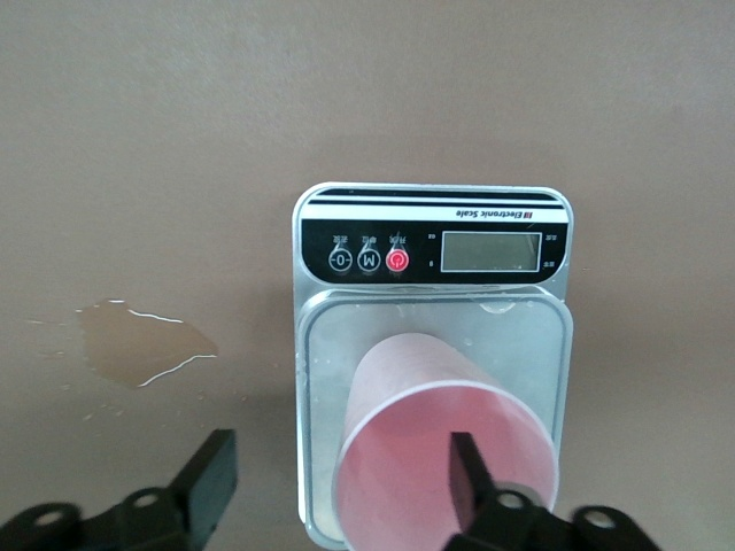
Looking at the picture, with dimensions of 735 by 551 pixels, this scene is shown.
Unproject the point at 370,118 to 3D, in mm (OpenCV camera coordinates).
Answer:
(0, -84, 231)

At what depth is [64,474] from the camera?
25.6cm

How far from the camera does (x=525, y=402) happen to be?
0.238 metres

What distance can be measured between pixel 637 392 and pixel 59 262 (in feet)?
1.151

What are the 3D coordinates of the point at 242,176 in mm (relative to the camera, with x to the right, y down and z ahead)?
(-67, -54, 231)

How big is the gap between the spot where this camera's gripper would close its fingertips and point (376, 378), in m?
0.029

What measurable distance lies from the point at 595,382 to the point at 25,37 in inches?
14.18

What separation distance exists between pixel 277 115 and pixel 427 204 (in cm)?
8.9

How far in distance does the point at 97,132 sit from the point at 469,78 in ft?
0.624

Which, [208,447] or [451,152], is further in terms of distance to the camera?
[451,152]

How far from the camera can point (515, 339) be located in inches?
9.05

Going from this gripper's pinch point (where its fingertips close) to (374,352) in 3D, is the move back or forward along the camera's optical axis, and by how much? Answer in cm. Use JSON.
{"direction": "forward", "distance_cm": 4.8}

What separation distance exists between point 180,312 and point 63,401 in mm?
84

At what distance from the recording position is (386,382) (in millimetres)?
162

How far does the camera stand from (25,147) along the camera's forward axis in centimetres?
21.6

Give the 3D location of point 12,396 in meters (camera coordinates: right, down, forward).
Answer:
(-0.198, 0.064, 0.243)

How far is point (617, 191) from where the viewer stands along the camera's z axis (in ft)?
0.836

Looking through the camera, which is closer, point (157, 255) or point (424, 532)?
point (424, 532)

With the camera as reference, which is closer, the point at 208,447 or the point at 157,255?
the point at 208,447

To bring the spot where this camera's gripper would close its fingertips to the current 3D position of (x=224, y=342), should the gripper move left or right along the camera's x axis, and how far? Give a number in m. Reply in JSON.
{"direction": "left", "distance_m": 0.072}

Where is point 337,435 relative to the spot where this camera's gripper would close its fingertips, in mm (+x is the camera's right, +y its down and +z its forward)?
(-8, 21, 73)

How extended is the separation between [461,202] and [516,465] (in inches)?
4.92

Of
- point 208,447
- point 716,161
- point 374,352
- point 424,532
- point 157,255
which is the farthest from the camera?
point 716,161

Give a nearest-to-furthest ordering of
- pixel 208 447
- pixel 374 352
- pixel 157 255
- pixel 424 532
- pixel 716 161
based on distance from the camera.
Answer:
pixel 208 447 → pixel 424 532 → pixel 374 352 → pixel 157 255 → pixel 716 161

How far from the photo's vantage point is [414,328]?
0.227 m

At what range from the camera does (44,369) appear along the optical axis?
0.792 ft

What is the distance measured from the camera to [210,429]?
10.24 inches
